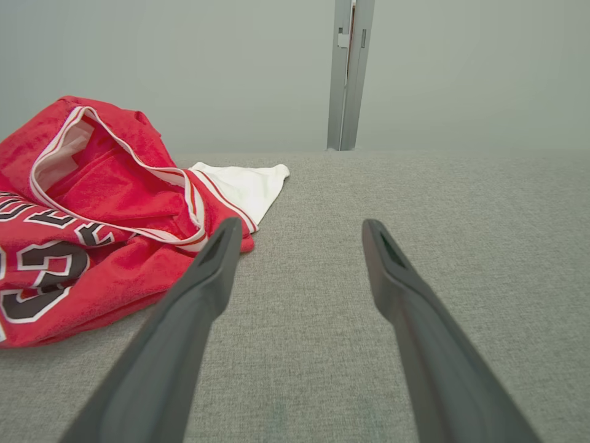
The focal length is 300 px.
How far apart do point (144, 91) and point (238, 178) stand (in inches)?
18.87

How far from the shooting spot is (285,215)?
11.58 inches

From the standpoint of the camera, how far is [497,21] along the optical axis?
0.597 meters

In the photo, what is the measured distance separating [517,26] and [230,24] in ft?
1.972

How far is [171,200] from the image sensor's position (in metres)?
0.243

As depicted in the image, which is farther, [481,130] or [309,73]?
[481,130]

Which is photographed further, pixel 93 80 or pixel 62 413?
pixel 93 80

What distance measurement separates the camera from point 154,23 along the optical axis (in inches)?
22.49

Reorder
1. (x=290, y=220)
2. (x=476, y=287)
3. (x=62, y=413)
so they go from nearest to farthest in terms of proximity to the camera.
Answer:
(x=62, y=413) → (x=476, y=287) → (x=290, y=220)

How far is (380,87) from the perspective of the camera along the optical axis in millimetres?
669

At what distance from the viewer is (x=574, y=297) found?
8.47 inches

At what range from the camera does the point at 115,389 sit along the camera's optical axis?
55 millimetres

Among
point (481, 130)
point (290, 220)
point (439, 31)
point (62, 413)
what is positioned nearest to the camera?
point (62, 413)

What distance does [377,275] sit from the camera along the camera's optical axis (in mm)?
87

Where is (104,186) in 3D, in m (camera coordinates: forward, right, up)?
(0.247, -0.160, 0.029)

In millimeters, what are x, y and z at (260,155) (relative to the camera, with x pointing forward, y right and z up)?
(424, -49, 95)

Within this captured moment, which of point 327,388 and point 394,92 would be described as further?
point 394,92

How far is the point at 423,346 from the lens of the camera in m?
0.065

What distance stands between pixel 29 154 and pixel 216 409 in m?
0.249

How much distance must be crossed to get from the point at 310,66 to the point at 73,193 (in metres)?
0.548

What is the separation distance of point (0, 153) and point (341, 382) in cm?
33.0

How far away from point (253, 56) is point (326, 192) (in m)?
0.448

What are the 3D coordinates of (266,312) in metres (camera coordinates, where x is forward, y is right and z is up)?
(0.209, -0.020, -0.062)
